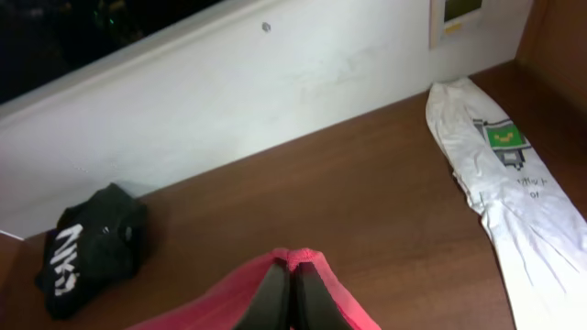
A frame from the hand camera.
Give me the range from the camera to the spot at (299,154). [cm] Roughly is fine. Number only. 83
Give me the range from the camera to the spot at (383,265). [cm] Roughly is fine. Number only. 58
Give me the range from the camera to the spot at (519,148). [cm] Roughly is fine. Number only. 63
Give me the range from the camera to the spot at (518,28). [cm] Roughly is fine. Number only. 71
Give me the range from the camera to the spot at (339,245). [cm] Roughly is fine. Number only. 64
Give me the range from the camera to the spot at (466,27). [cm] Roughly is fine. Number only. 68
